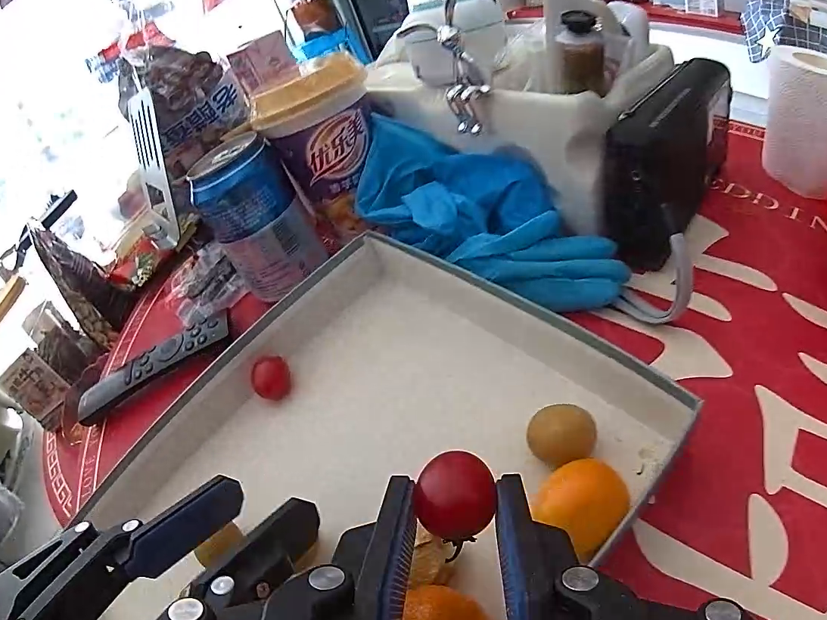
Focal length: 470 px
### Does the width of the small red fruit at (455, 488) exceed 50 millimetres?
no

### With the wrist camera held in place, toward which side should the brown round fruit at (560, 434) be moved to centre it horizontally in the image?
left

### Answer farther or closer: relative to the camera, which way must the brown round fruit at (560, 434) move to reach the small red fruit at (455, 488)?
closer

